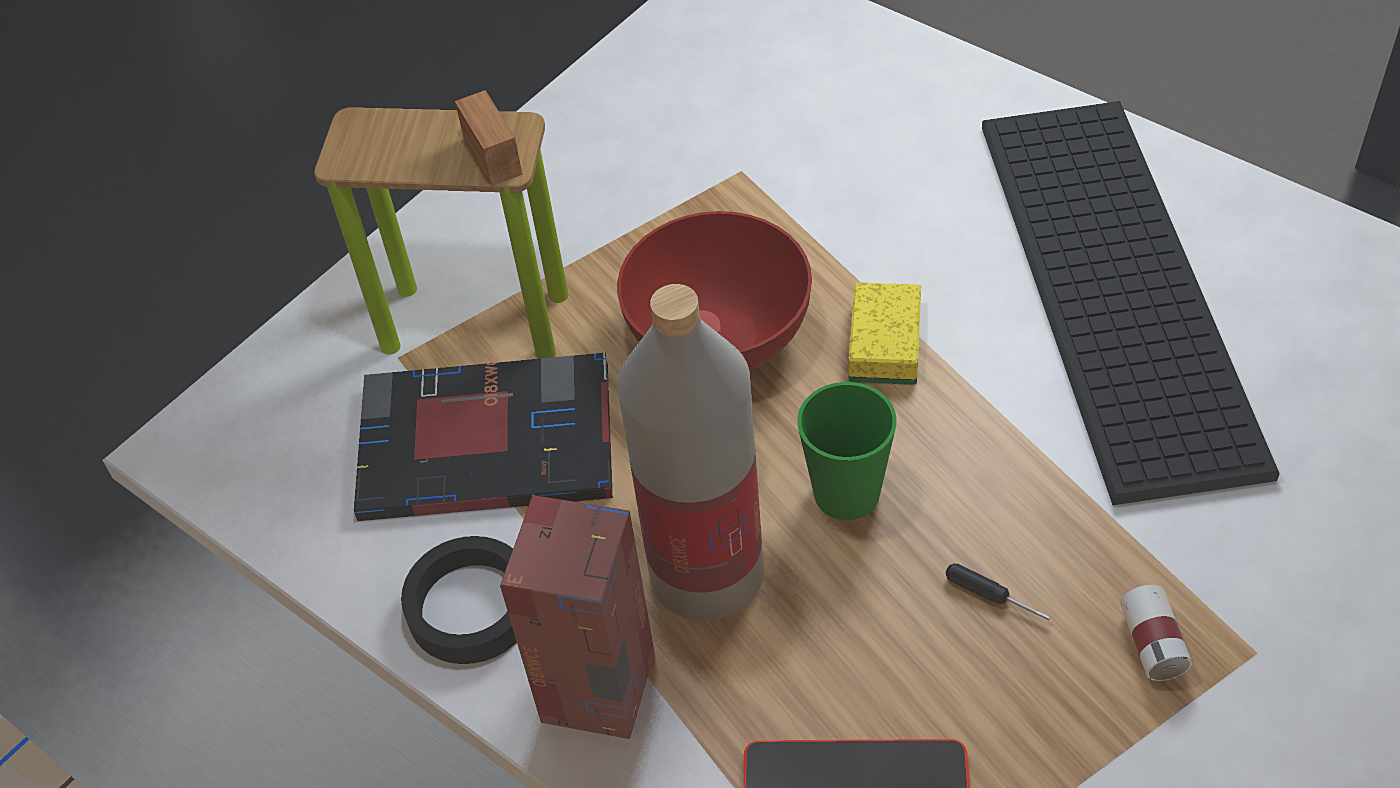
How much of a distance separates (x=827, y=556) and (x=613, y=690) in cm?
22.5

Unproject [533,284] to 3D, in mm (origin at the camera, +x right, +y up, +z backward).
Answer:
(-134, 88, -1376)

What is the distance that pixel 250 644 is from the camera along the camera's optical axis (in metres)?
2.070

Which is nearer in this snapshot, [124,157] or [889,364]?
[889,364]

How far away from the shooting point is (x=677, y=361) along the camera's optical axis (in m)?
1.080

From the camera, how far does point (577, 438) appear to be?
1.379 metres

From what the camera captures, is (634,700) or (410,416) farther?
(410,416)

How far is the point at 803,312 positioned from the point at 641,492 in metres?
0.268

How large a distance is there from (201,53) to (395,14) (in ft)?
1.050

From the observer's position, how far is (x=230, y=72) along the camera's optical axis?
9.004ft

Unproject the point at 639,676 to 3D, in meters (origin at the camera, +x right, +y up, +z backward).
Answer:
(-0.043, -0.203, -1.224)

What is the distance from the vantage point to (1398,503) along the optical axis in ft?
4.279

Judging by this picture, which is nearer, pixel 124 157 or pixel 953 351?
pixel 953 351

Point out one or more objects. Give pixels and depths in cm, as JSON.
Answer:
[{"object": "book", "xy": [483, 437], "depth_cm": 138.6}]

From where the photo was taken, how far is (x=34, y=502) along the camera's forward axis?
7.309ft

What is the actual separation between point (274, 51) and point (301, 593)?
65.28 inches

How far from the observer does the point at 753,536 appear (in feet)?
4.049

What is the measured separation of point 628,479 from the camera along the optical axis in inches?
53.84
